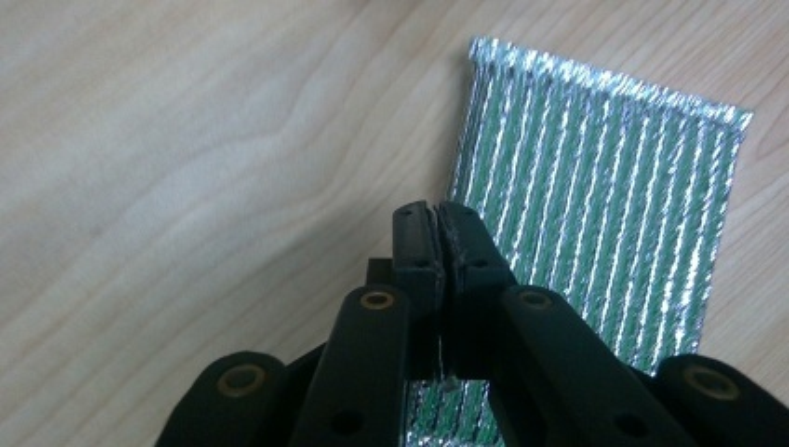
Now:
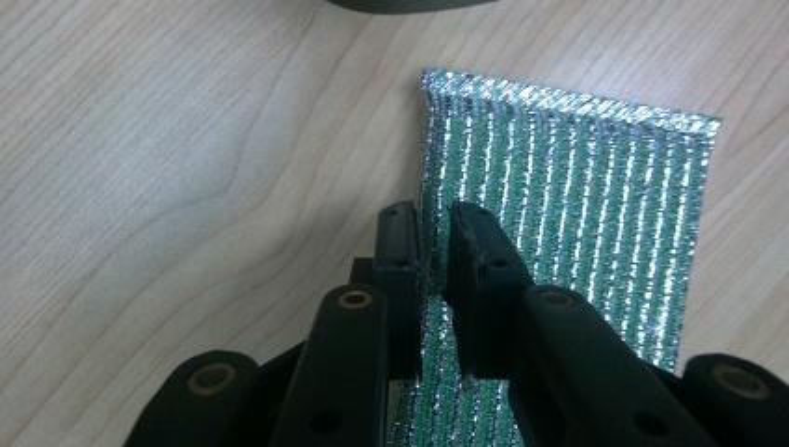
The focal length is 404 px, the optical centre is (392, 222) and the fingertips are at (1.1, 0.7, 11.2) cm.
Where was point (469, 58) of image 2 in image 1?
[521, 30]
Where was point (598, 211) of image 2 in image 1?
[622, 204]
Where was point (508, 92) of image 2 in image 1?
[550, 65]
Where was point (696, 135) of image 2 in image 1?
[728, 124]
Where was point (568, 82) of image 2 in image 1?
[612, 62]
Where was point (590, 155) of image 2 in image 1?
[619, 142]
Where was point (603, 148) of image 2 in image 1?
[633, 134]
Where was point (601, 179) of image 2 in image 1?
[628, 171]
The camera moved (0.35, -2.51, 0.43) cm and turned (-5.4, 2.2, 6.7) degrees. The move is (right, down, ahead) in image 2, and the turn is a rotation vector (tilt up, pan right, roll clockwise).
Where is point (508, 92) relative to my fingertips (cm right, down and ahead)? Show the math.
Match in image 1: (550, 65)
Lens distortion: small
Corrected for the turn = (550, 65) rotated by (5.4, -2.2, -6.7) degrees = (517, 5)
Disparity in y = 5 - 92 = -87 px
Pixels from centre = 5 - 222 = -217 px
Depth = (focal length * move down - pixels from centre * move ahead) / disparity = (404 * (-2.51) - (-217) * 0.43) / (-87) = (-1014.04 - (-93.31)) / (-87) = -920.73 / (-87) = 10.6 cm
Right of the camera = (x - centre x) * depth / focal length = (508 - 392) * 10.6 / 404 = 3.0 cm
Down from the camera = (y - centre y) * depth / focal length = (92 - 222) * 10.6 / 404 = -3.4 cm
From the fingertips = (right, down, depth) - fingertips = (3.0, -3.4, 10.6) - (1.1, 0.7, 11.2) = (1.9, -4.1, -0.6) cm
Would closing now pinch that exact spot? no
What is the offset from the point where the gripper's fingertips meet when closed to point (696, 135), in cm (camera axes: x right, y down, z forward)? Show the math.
Match in image 1: (728, 124)
Lens distortion: small
Corrected for the turn = (728, 124) rotated by (5.4, -2.2, -6.7) degrees = (697, 48)
Disparity in y = 48 - 135 = -87 px
Pixels from centre = 48 - 222 = -174 px
Depth = (focal length * move down - pixels from centre * move ahead) / disparity = (404 * (-2.51) - (-174) * 0.43) / (-87) = (-1014.04 - (-74.82)) / (-87) = -939.22 / (-87) = 10.8 cm
Right of the camera ≈ 8.3 cm
Down from the camera ≈ -2.4 cm
From the fingertips = (right, down, depth) - fingertips = (8.3, -2.4, 10.8) - (1.1, 0.7, 11.2) = (7.2, -3.1, -0.4) cm
Would closing now pinch that exact spot? no
